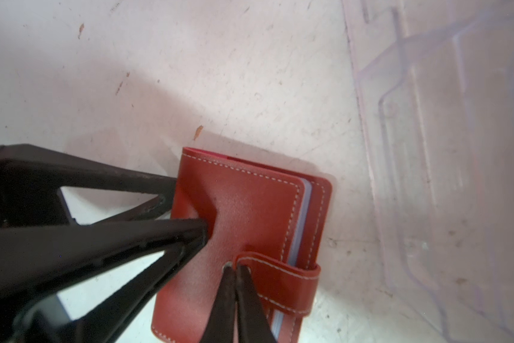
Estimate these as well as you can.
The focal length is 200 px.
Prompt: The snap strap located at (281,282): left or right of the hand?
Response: Right

